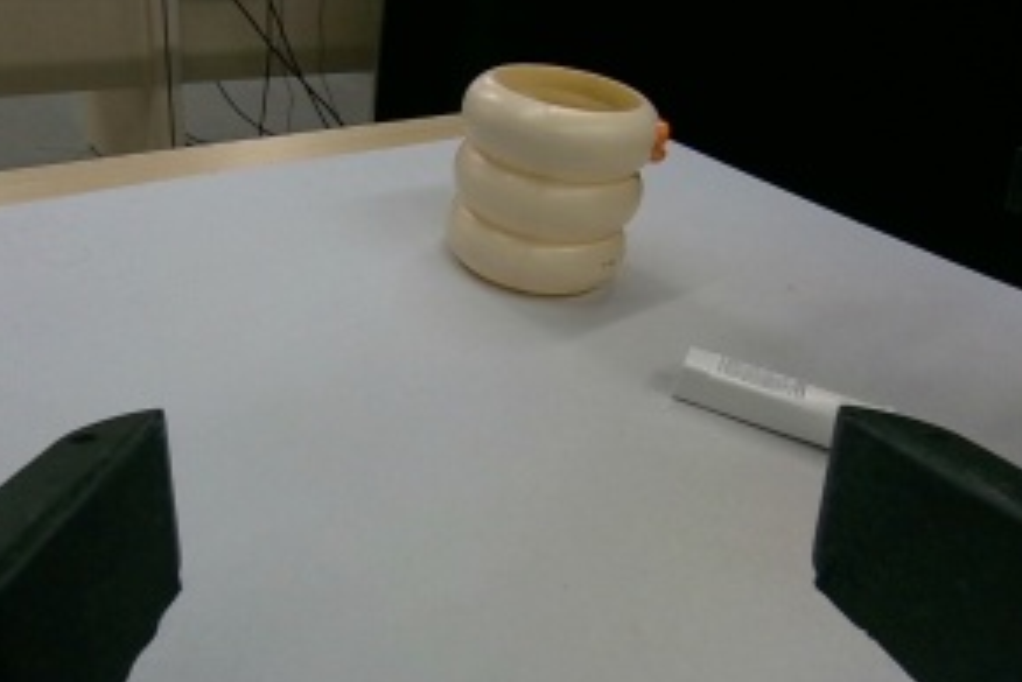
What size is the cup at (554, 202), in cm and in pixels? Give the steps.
Actual size ≈ 13.2 cm
Opposite edges: (542, 296), (572, 67)
Size in pixels = √((572 − 542)² + (296 − 67)²) = 231 px
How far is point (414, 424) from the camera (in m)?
0.316
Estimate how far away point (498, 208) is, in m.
0.387
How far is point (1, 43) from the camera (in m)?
1.460
